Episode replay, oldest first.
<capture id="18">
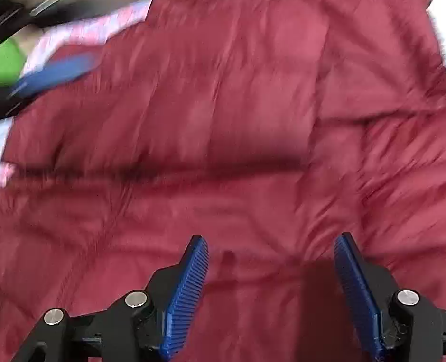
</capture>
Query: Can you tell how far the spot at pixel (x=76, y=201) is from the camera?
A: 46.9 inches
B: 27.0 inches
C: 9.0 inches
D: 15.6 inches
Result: C
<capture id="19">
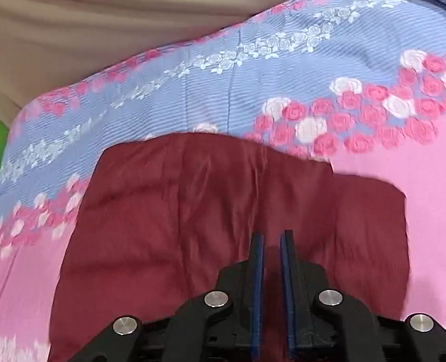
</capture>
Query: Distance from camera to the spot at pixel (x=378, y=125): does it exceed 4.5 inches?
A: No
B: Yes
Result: B
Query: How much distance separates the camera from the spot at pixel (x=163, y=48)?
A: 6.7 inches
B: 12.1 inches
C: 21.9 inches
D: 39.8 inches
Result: C
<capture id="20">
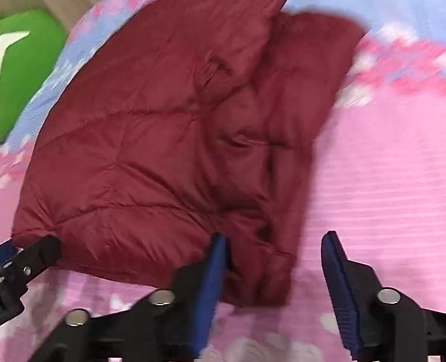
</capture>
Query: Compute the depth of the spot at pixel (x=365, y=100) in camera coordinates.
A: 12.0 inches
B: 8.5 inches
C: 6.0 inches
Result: B
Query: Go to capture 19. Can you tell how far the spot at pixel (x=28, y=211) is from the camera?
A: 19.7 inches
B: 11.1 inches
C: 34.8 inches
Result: A
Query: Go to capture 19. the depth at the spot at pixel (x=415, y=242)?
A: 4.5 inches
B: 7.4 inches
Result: B
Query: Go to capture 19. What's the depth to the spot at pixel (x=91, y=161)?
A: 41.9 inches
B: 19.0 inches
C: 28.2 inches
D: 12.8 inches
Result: B
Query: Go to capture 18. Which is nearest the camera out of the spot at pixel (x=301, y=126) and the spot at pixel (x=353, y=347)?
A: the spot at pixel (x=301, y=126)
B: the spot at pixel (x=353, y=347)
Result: B
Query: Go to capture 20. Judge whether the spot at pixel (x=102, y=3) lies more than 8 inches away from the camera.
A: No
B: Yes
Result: B
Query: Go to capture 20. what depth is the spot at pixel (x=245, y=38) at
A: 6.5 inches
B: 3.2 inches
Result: A
